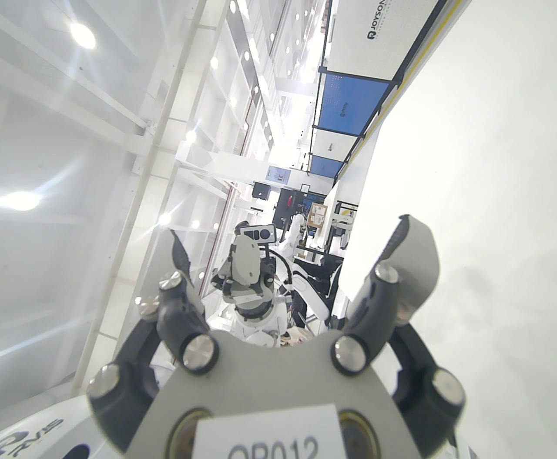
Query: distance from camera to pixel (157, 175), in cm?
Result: 588.1 centimetres.
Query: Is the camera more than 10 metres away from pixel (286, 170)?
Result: No.
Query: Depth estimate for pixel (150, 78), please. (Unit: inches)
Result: 220.0 inches.
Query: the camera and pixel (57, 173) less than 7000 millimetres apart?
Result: Yes.
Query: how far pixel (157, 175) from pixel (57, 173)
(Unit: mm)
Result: 2079 millimetres.
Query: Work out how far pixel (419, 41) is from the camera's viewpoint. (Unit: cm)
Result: 216.0 centimetres.
